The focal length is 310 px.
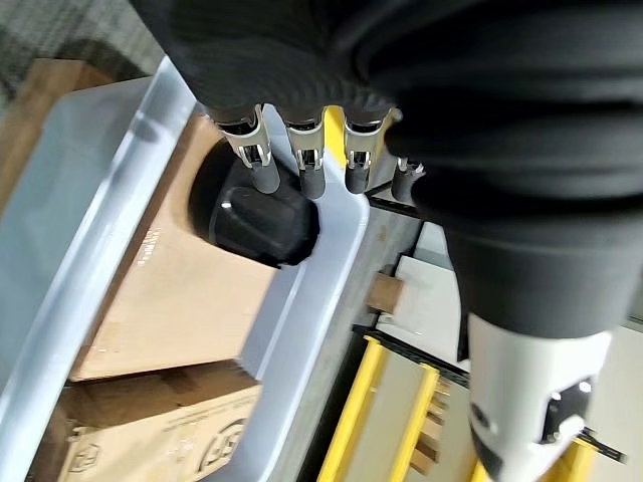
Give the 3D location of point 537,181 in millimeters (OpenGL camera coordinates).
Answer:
(32, 12, -49)

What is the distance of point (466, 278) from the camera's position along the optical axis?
0.212 ft

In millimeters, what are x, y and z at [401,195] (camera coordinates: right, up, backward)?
(37, 33, -160)

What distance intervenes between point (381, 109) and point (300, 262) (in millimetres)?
441

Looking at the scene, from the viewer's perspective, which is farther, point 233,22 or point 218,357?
point 218,357

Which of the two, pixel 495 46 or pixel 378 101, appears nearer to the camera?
pixel 495 46

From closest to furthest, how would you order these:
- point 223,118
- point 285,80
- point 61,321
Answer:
point 285,80 < point 223,118 < point 61,321

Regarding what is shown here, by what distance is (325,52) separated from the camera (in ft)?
0.207

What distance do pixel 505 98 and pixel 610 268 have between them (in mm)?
32

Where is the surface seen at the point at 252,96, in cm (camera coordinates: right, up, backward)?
(-2.1, 4.4, -8.6)

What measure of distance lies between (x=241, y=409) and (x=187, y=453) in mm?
84

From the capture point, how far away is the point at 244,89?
0.083 m

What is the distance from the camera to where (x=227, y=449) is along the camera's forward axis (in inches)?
17.22

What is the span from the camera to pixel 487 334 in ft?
0.213

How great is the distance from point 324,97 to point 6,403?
246 millimetres

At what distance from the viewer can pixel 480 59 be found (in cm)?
4.5

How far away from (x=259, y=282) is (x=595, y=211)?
1.380ft

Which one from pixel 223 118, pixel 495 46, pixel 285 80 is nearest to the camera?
pixel 495 46

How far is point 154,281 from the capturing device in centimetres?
30.7

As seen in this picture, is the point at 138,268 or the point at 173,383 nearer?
the point at 138,268

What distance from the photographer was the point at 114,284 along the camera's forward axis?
0.905 ft

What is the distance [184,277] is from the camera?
1.100 feet

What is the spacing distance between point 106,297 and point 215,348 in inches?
6.77
